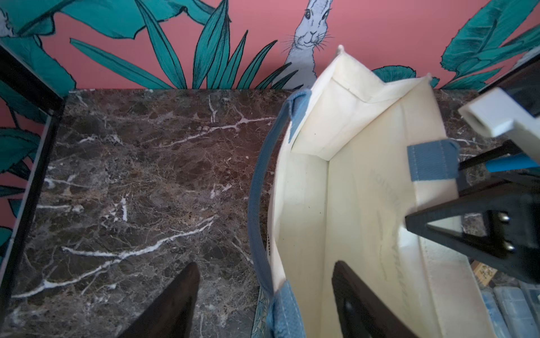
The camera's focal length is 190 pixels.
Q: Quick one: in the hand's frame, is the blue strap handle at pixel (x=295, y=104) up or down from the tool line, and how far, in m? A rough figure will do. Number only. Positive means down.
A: -0.05
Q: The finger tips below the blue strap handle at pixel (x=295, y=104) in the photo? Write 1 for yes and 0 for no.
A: 1
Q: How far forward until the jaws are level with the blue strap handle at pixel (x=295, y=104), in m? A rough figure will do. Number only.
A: 0.12
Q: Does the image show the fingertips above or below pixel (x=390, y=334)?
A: above
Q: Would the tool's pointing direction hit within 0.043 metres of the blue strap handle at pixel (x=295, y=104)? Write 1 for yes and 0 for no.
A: 0
